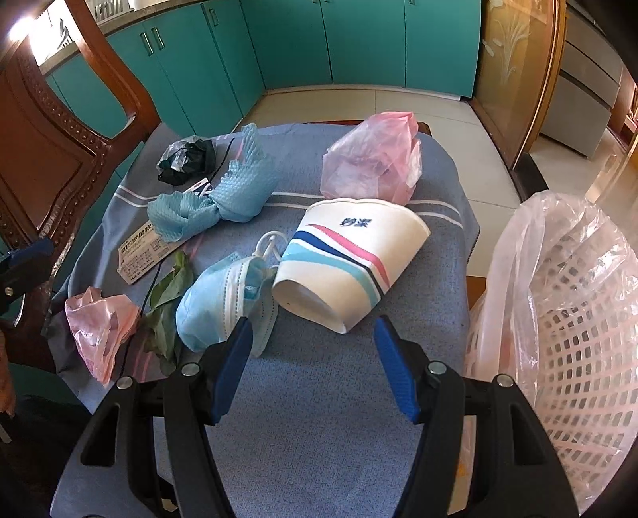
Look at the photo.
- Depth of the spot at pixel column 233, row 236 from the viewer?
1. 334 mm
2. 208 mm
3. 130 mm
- 2
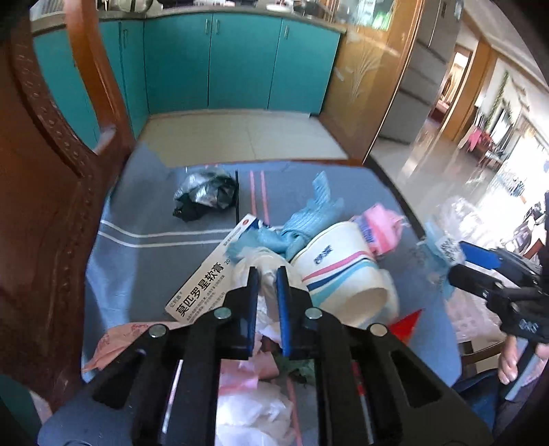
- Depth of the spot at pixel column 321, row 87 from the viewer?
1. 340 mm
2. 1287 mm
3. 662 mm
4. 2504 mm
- 2
